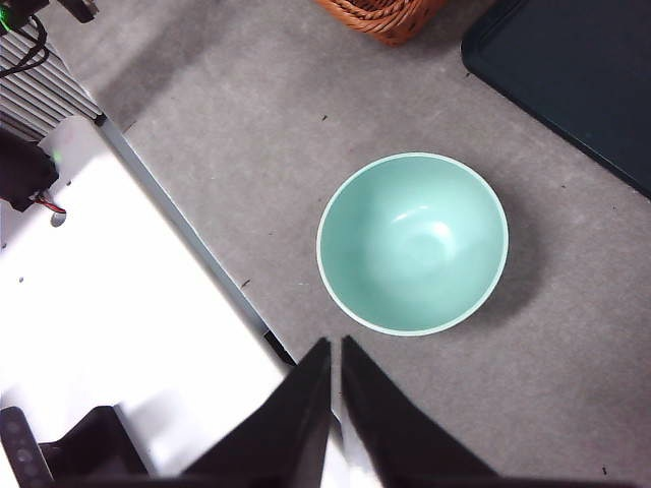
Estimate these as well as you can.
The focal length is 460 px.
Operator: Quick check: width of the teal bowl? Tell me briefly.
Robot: About 11.9cm, judging by the image.
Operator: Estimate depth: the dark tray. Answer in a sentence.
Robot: The camera is 34.3cm from the dark tray.
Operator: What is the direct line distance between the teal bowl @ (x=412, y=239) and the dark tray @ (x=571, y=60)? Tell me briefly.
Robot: roughly 17.9cm
